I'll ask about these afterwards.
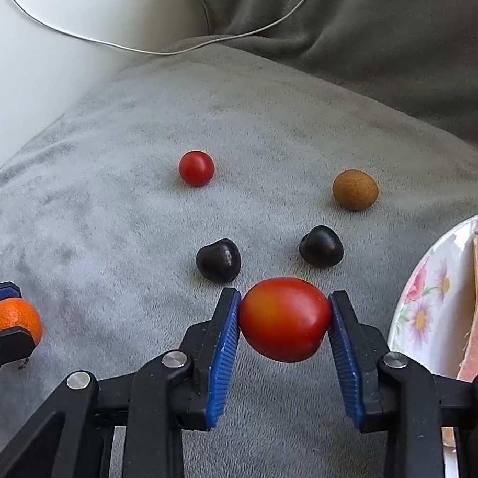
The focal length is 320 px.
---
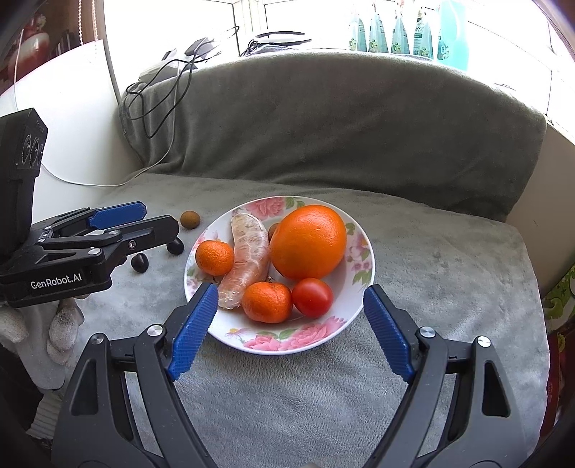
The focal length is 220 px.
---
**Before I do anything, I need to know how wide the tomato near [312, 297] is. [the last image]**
Looks like 3.2cm.

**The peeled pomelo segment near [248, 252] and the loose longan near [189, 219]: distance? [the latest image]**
I get 11.8cm.

